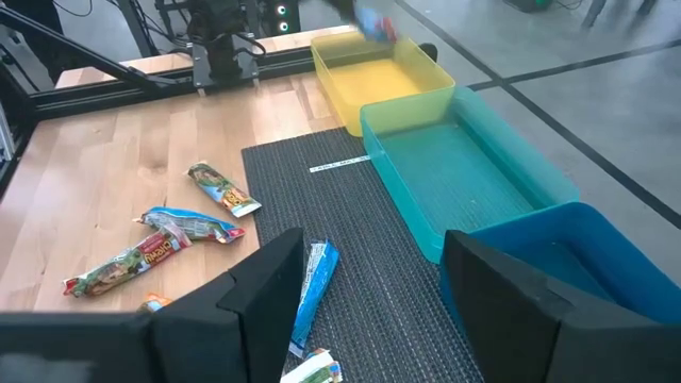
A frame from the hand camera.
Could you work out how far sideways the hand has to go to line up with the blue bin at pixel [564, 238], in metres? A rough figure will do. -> right: 0.26 metres
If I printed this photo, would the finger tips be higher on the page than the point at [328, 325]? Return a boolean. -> true
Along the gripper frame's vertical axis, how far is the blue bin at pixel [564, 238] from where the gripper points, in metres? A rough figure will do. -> down: 0.14 metres
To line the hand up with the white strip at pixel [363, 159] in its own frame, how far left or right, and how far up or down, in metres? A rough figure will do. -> right: 0.02 metres; down: 0.09 metres
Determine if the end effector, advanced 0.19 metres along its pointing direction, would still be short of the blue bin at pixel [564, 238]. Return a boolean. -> true
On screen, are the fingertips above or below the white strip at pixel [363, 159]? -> below
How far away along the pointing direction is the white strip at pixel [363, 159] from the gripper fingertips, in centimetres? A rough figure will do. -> about 42 centimetres
